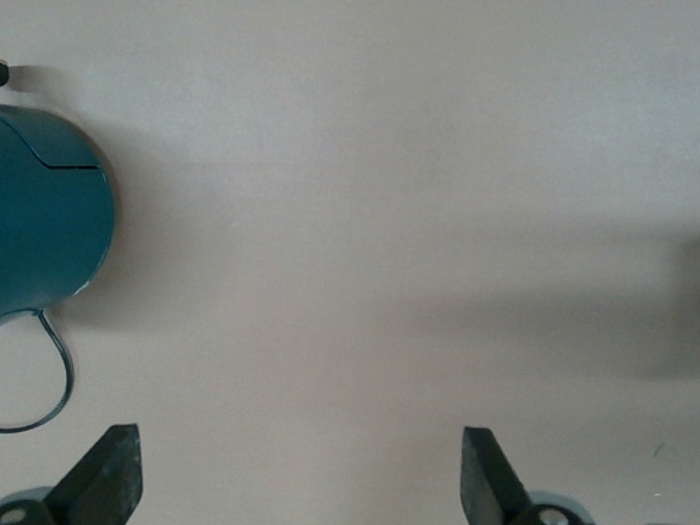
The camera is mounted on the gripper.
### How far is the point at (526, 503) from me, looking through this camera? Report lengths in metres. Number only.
0.116

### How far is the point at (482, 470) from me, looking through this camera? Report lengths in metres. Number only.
0.129

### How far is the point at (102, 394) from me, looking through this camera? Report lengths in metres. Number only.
0.662

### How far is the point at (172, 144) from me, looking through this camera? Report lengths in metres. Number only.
0.613

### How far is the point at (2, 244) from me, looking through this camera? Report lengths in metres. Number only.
0.428

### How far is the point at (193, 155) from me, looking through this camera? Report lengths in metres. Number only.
0.614

